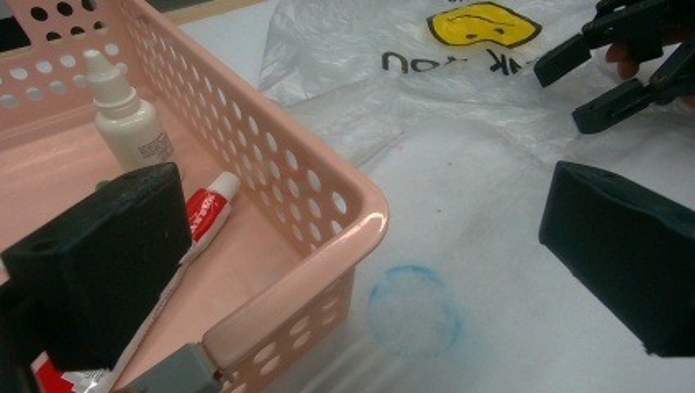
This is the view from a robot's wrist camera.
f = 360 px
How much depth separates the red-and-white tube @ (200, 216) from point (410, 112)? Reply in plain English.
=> Compared with the red-and-white tube @ (200, 216), point (410, 112) is farther from the lens by 94 millimeters.
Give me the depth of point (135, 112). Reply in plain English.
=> From the lens, point (135, 112) is about 187 millimeters away.
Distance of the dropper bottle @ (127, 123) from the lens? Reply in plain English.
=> The z-distance from the camera to the dropper bottle @ (127, 123) is 185 millimeters.
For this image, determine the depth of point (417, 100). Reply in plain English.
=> The depth of point (417, 100) is 289 millimeters.
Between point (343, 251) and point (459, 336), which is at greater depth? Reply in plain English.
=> Of point (343, 251) and point (459, 336), the one with the larger depth is point (459, 336).
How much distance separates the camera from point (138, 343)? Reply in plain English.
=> The distance between the lens and point (138, 343) is 158 millimeters.
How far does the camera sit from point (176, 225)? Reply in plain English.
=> The estimated depth of point (176, 225) from the camera is 79 millimeters.
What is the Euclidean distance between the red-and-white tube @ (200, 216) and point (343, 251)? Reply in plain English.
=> In the real scene, the red-and-white tube @ (200, 216) and point (343, 251) are separated by 115 millimeters, point to point.
